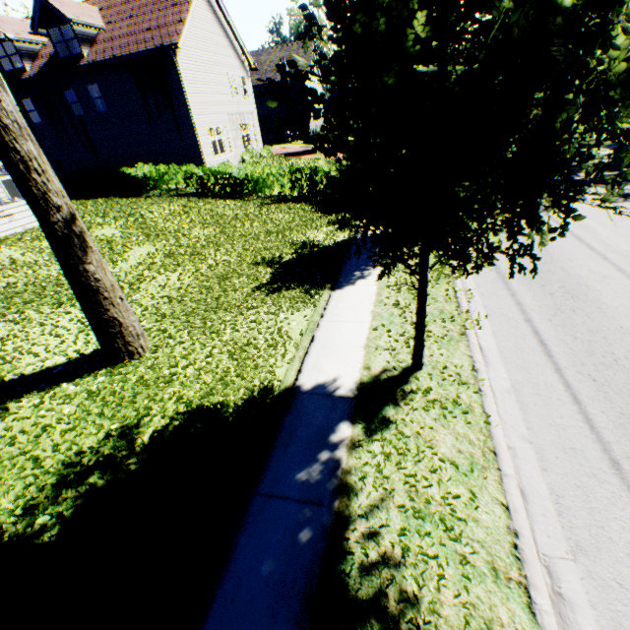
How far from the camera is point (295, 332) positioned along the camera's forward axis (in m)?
7.17

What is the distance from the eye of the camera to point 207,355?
21.2 feet

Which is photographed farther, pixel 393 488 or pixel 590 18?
pixel 393 488

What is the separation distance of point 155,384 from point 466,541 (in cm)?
534

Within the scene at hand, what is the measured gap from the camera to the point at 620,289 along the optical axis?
7.13 meters

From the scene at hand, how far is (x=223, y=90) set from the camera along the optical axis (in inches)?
908

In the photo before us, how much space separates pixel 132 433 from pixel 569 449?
20.8 feet

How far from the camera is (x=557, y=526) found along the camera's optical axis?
11.5 feet

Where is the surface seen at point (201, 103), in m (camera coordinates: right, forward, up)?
(-7.44, 20.61, 13.81)

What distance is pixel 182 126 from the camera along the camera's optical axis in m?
20.4

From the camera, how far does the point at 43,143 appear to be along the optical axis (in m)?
23.5

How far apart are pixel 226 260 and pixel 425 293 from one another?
749cm

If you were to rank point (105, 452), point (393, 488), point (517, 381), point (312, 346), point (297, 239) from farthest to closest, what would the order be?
point (297, 239), point (312, 346), point (517, 381), point (105, 452), point (393, 488)

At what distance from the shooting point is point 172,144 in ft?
69.4

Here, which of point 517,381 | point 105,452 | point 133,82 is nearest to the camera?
point 105,452

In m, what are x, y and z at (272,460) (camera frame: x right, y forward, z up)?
(-0.61, 4.48, -2.07)

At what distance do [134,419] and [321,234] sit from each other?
940cm

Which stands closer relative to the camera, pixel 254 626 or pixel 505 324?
pixel 254 626

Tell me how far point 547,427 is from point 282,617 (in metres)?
4.15

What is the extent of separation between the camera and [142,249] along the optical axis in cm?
1120

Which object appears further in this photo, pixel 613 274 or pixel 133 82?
pixel 133 82

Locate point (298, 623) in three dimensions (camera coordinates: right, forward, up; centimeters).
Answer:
(-15, 299, -293)

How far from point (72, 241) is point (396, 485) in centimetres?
620
